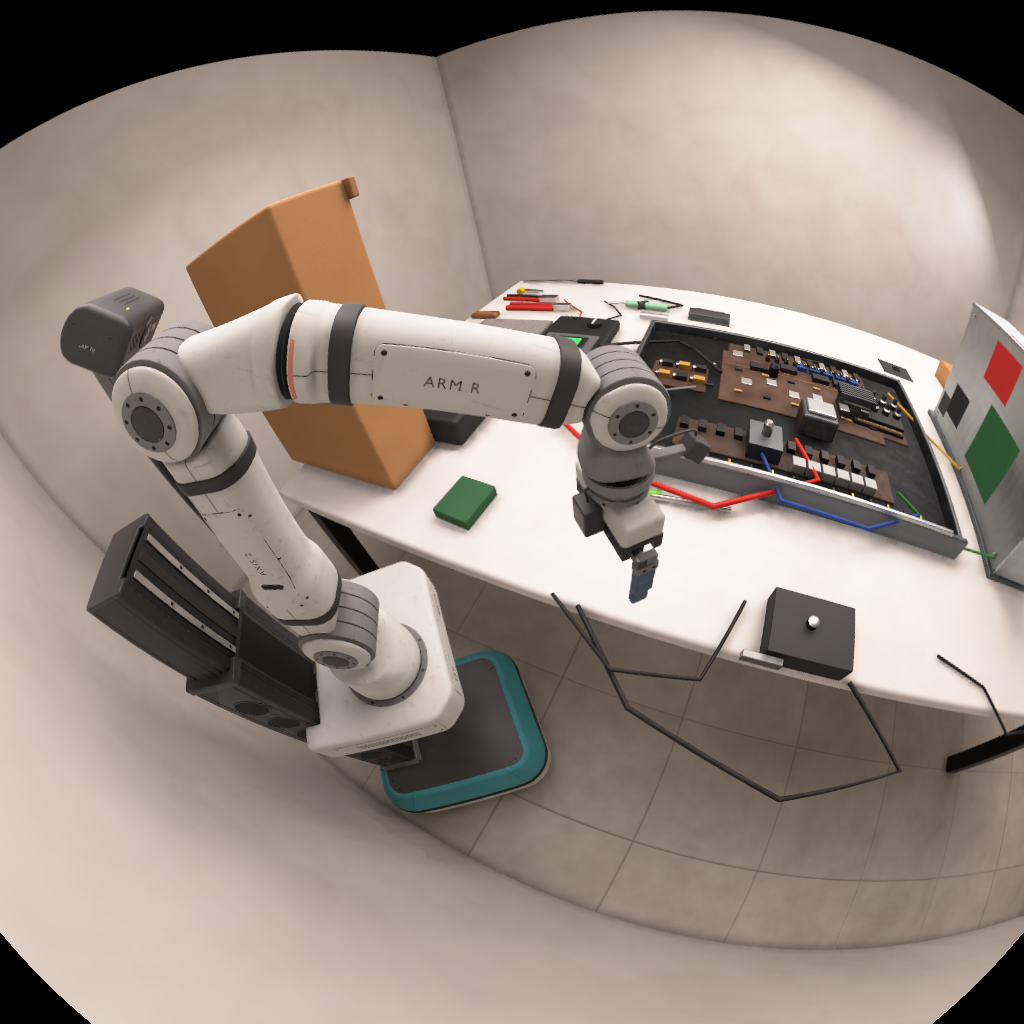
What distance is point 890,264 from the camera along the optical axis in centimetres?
143.3

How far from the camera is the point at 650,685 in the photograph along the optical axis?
1236 mm

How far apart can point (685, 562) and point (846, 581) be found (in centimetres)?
37.3

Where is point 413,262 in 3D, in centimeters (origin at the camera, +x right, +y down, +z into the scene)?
(-69.5, -176.0, 238.0)

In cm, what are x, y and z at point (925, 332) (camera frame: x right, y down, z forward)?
(300.8, -130.6, 155.3)

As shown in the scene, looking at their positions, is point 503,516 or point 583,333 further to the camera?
point 583,333

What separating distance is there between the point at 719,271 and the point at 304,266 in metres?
2.818

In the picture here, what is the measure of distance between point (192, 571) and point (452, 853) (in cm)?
111.0

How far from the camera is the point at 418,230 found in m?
2.300

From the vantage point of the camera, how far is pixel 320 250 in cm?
59.9

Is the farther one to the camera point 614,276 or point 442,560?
point 614,276

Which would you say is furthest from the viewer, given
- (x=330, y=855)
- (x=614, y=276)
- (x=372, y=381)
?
(x=614, y=276)

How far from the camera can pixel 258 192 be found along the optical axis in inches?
49.25

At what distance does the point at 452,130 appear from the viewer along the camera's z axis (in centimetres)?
211.4

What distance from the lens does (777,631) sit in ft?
1.813

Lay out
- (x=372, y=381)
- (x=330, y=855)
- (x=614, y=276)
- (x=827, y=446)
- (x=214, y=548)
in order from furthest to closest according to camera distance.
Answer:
1. (x=614, y=276)
2. (x=214, y=548)
3. (x=827, y=446)
4. (x=330, y=855)
5. (x=372, y=381)

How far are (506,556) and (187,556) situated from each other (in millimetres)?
594

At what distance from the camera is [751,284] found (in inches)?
86.09

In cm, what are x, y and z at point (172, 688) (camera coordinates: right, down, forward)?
(-89.9, 46.8, 71.3)

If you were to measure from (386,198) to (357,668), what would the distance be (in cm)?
274.4

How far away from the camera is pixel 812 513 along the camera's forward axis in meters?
0.731

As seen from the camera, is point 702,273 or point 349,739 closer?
point 349,739

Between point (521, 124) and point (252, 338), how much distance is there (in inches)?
127.72
